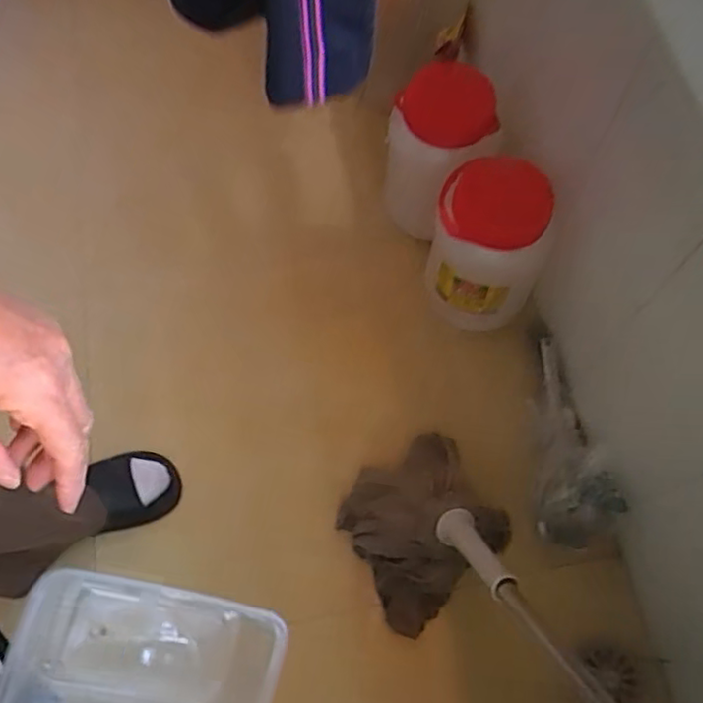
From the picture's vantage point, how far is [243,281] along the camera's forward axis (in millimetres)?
2333

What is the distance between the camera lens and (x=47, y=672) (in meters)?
0.459

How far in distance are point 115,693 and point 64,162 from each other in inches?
76.38

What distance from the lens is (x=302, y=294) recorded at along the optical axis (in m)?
2.245

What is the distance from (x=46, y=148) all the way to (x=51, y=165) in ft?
0.176

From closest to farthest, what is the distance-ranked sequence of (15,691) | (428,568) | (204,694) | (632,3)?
(15,691) < (204,694) < (632,3) < (428,568)

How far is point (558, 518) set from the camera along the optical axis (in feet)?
3.064

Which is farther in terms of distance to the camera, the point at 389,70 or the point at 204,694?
the point at 389,70

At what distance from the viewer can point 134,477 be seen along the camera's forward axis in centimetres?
100.7

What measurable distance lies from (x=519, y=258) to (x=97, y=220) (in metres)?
1.677

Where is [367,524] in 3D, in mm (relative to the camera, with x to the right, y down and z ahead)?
(23, 248, 937)

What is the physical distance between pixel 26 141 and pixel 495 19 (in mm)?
1545

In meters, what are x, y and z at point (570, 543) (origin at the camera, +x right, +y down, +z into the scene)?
(0.314, 0.276, 0.935)

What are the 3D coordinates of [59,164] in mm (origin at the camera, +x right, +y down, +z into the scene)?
(-920, -588, 2056)

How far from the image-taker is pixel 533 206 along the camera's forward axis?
0.899 m

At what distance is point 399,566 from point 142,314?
1587 mm

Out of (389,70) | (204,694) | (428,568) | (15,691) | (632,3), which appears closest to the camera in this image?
(15,691)

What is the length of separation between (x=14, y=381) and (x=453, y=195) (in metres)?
0.759

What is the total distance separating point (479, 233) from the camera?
0.926 metres

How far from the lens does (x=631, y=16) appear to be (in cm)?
75.8

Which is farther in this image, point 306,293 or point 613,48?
point 306,293

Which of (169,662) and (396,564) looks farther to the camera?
(396,564)

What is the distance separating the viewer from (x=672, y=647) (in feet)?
3.010
